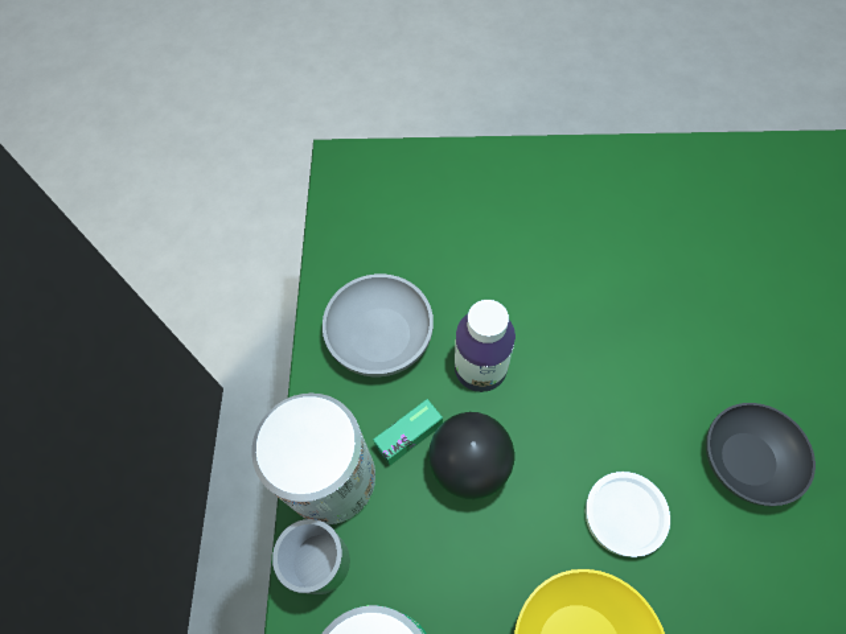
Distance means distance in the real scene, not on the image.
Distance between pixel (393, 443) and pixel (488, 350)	11.0 cm
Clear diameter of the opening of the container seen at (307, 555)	4.2 cm
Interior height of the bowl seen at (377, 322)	2.6 cm
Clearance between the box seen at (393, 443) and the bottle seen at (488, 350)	3.6 cm
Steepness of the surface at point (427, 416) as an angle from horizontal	1 deg
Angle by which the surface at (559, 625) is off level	0 deg
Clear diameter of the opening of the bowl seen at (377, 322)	9.0 cm
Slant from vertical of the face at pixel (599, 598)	35 deg
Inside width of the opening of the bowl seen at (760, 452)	7.8 cm
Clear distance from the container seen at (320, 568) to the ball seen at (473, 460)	8.3 cm
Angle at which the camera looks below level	64 deg
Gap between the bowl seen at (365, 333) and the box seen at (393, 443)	3.2 cm
